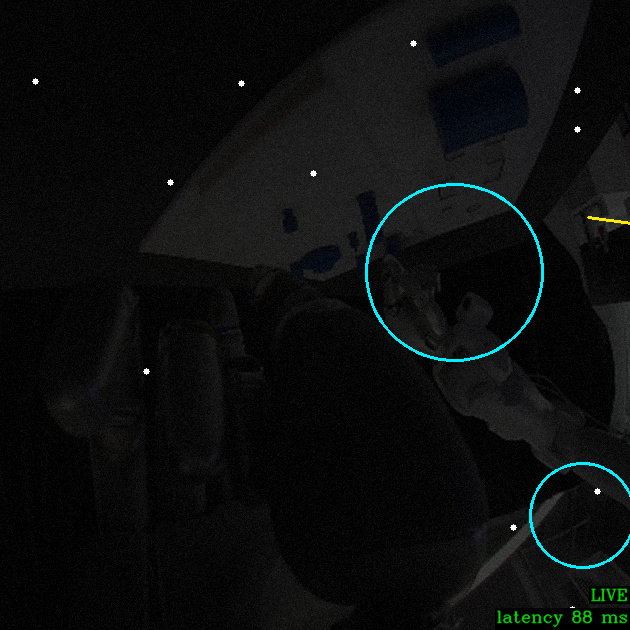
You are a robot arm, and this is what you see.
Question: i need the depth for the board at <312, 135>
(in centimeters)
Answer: 14.4

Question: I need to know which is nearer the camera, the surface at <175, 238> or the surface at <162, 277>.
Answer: surface at <175, 238>

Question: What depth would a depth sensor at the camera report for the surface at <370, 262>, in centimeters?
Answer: 52.6

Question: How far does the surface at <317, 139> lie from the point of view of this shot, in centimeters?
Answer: 14.9

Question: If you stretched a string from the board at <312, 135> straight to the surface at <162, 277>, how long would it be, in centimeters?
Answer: 26.8

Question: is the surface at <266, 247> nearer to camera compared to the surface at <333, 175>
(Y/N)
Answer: N

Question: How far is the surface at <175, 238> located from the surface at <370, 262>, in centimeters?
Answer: 39.3

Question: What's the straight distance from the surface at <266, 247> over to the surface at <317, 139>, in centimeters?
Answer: 18.1

